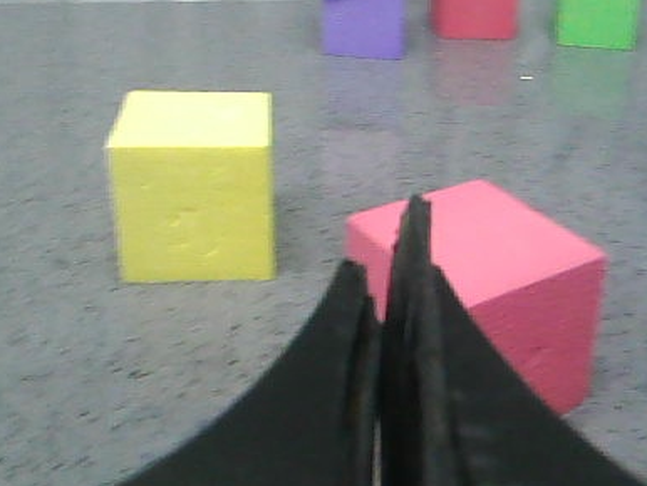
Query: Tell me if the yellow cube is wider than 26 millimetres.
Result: yes
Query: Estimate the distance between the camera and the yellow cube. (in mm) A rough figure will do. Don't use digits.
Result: three hundred fourteen millimetres
